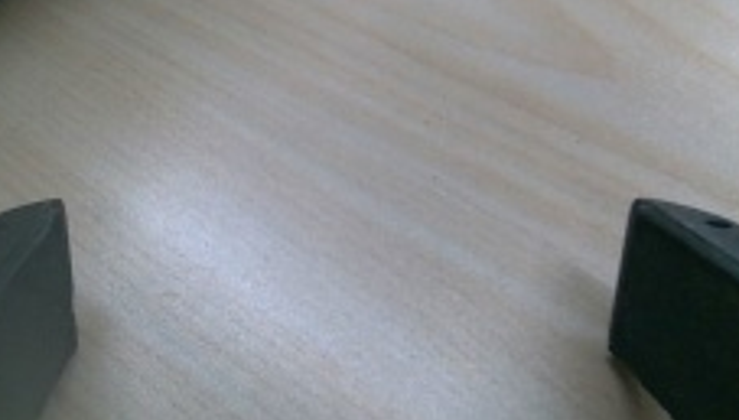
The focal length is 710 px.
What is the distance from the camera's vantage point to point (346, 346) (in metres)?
0.103

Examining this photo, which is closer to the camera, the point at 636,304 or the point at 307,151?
the point at 636,304

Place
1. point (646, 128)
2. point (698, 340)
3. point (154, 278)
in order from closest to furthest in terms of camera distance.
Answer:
point (698, 340) → point (154, 278) → point (646, 128)

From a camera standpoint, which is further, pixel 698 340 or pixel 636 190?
pixel 636 190

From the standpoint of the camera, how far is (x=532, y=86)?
0.129 m

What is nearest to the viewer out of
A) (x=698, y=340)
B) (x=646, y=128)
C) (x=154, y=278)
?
(x=698, y=340)

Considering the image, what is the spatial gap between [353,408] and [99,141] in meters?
0.061

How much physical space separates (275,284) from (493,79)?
0.055 metres

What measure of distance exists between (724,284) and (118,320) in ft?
0.254

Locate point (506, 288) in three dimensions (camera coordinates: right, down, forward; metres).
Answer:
(0.020, 0.012, 0.110)

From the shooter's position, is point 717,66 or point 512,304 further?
point 717,66

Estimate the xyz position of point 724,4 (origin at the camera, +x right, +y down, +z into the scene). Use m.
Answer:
(0.067, -0.039, 0.143)

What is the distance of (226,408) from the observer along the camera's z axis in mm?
97

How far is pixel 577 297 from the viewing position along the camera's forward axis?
0.111m

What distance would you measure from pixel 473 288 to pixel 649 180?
0.036m

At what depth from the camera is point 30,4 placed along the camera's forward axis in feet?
0.421

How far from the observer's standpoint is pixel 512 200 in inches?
4.63

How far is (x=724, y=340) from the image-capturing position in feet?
0.255

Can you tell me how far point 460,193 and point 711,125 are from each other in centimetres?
4.6

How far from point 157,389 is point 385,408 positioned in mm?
32

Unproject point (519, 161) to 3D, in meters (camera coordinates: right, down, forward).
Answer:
(0.024, -0.008, 0.121)

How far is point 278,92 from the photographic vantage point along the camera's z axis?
4.87 inches

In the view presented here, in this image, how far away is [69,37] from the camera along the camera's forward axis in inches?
4.93
